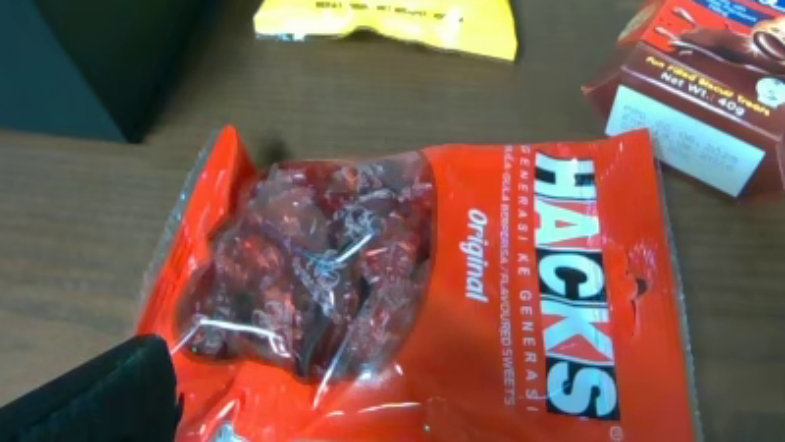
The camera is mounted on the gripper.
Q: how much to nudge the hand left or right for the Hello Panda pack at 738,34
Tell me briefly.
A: About 9.7 cm right, I think.
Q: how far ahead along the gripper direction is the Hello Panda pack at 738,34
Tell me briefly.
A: Still 15.9 cm.
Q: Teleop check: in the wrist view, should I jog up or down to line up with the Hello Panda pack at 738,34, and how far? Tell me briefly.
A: The Hello Panda pack at 738,34 is 1.2 cm up.
